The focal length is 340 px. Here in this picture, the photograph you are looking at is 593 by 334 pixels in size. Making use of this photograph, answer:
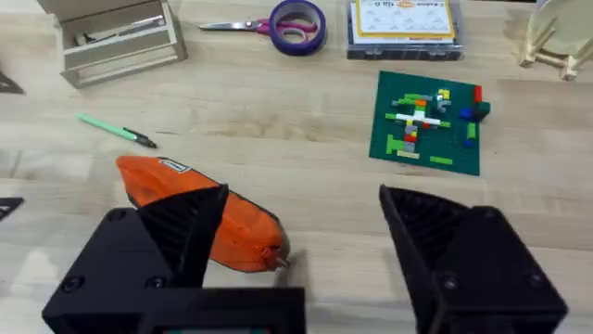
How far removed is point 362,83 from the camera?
0.562 metres

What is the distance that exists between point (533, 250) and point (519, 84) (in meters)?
0.274

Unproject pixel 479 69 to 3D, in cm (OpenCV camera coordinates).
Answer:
(30.2, -15.7, 57.3)

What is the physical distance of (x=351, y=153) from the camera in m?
0.511

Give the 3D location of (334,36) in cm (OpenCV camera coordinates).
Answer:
(5.9, -22.3, 60.2)

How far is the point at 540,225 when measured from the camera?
0.466 meters

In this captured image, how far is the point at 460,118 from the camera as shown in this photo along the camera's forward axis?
0.526 metres

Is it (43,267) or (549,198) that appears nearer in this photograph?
(43,267)

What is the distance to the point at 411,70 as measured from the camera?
571 millimetres

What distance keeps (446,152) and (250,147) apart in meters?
0.293

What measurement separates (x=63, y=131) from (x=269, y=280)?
15.62 inches

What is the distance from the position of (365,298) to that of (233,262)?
0.174m

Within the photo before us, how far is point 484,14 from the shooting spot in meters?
0.624

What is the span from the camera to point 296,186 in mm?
491

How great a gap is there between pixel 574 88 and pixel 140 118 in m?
0.706

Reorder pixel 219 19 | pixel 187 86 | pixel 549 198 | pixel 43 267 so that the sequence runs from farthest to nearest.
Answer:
pixel 219 19 > pixel 187 86 > pixel 549 198 > pixel 43 267

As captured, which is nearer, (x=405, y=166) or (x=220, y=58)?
(x=405, y=166)

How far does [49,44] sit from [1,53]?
81 mm

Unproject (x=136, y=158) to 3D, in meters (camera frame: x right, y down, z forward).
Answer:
(-0.209, -0.005, 0.432)

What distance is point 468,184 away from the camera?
19.31 inches

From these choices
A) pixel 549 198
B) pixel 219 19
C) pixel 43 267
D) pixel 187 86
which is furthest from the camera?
pixel 219 19

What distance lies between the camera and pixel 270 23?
0.571 meters
